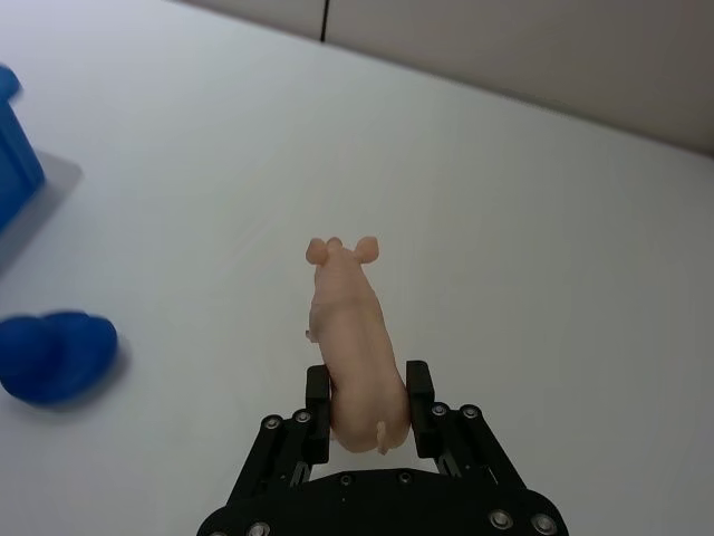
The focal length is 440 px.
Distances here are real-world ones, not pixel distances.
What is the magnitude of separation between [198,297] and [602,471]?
24.8 cm

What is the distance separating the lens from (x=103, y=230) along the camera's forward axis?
26.9 centimetres

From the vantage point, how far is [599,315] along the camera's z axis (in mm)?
301

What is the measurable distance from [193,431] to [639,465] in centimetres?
24.4

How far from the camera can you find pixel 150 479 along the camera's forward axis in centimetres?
19.9

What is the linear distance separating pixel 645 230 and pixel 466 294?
186 mm

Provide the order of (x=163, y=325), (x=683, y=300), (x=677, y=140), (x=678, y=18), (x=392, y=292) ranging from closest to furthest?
(x=163, y=325) → (x=392, y=292) → (x=683, y=300) → (x=678, y=18) → (x=677, y=140)

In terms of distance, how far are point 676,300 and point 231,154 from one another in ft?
1.137

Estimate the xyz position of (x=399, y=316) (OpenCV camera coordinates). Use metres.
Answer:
(0.028, 0.030, 0.273)

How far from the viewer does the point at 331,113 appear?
373 mm

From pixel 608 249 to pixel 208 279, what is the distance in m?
0.296

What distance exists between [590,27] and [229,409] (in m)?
0.423

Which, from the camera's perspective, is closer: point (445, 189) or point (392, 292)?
point (392, 292)

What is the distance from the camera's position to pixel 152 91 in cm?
35.0

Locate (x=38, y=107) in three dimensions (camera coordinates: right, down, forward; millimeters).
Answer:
(-231, -118, 318)

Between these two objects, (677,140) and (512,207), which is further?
(677,140)

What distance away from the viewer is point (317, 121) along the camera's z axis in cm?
36.4

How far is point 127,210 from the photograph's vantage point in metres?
0.281

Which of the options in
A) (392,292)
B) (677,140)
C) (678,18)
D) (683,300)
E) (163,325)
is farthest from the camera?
(677,140)

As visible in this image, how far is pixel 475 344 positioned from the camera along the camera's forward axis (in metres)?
0.271

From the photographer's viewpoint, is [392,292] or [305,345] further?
[392,292]

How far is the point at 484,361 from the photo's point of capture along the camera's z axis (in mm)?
266

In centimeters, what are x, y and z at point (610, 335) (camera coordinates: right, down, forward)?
(17.2, 4.5, 29.3)
